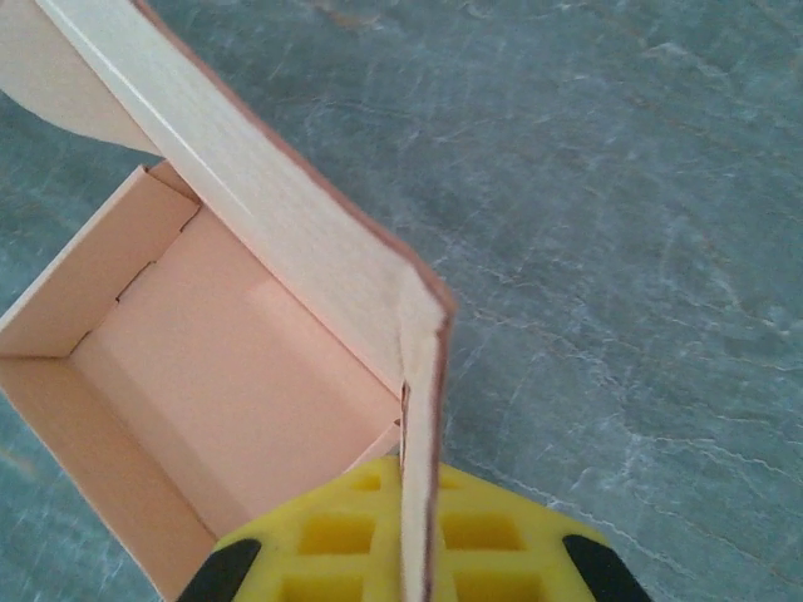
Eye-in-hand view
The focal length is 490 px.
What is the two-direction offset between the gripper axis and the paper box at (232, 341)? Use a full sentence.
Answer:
The alignment correction needed for the paper box at (232, 341) in the tool frame is 8 centimeters to the left and 4 centimeters down.
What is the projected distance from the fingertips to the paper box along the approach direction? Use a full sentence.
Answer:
The paper box lies ahead of the gripper tips, along the gripper axis, by 12 centimeters.
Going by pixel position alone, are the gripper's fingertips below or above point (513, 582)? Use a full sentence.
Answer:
In the photo, the gripper's fingertips are above point (513, 582).
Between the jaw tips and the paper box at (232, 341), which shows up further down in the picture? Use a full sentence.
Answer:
In the picture, the jaw tips appear further down.
